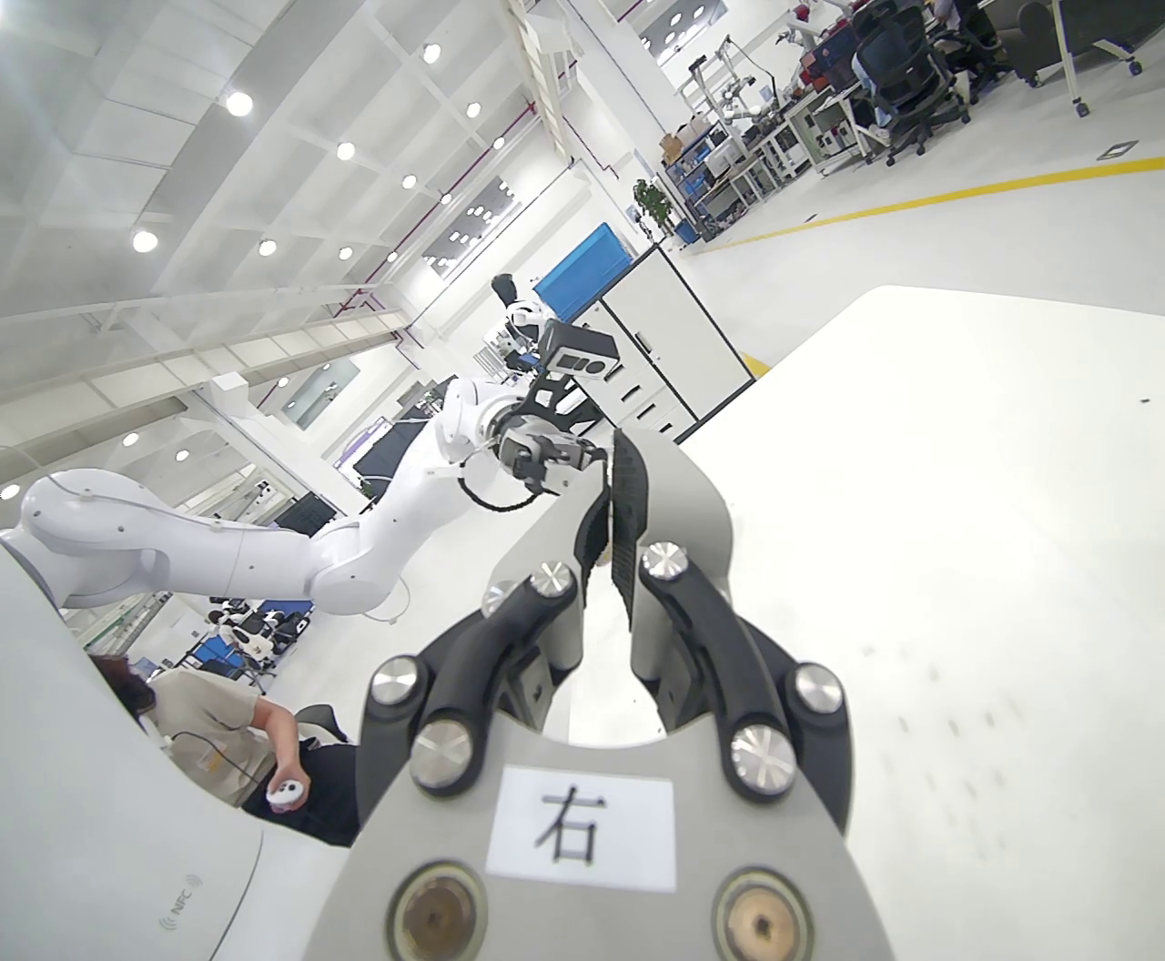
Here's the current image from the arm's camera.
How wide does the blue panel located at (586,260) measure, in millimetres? 271 mm
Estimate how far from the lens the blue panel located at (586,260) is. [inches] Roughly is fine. 94 in
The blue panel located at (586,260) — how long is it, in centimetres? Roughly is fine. 52 cm
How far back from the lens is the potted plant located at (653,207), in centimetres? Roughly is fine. 614 cm
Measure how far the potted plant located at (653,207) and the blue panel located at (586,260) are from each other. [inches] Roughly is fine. 181 in
